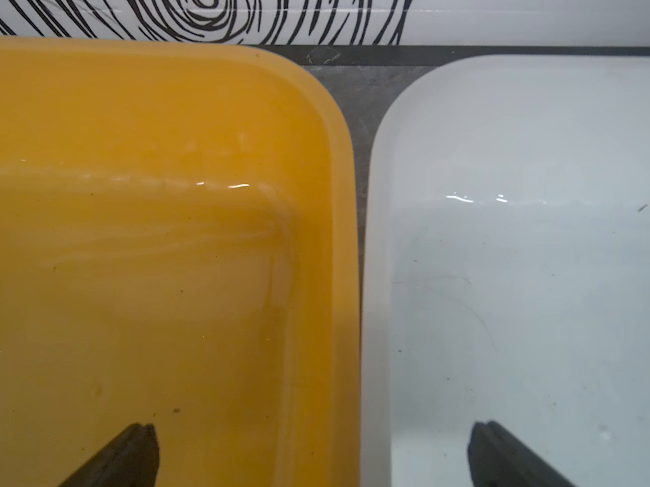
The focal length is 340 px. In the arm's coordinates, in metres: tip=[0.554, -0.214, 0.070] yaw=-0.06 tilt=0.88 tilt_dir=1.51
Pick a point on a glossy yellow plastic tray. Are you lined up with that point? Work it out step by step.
Glossy yellow plastic tray: at (94, 239)
Going straight down, the gripper lands at: (310, 424)
Offset right in the image ≈ -0.115 m
Offset up in the image ≈ 0.082 m
Image right, in the arm's axes = (cos(yaw), sin(yaw)) = (cos(-0.06), sin(-0.06)) = (0.998, -0.060)
Image up, in the arm's axes = (-sin(yaw), cos(yaw)) = (0.060, 0.998)
Move = offset right * image right + offset up * image up = -0.115 * (0.998, -0.060) + 0.082 * (0.060, 0.998) = (-0.110, 0.089) m
Goal = tip + move = (0.554, -0.214) + (-0.110, 0.089) = (0.444, -0.125) m
Length of the move = sqrt((-0.110)^2 + 0.089^2) = 0.141 m
Lined up (within 0.02 m)? 0.141 >= 0.02, so no
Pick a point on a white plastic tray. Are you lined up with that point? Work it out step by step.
White plastic tray: at (580, 264)
Going straight down, the gripper lands at: (310, 424)
Offset right in the image ≈ 0.135 m
Offset up in the image ≈ 0.067 m
Image right, in the arm's axes = (cos(yaw), sin(yaw)) = (cos(-0.06), sin(-0.06)) = (0.998, -0.060)
Image up, in the arm's axes = (-sin(yaw), cos(yaw)) = (0.060, 0.998)
Move = offset right * image right + offset up * image up = 0.135 * (0.998, -0.060) + 0.067 * (0.060, 0.998) = (0.139, 0.059) m
Goal = tip + move = (0.554, -0.214) + (0.139, 0.059) = (0.693, -0.155) m
Length of the move = sqrt(0.139^2 + 0.059^2) = 0.151 m
Lined up (within 0.02 m)? 0.151 >= 0.02, so no
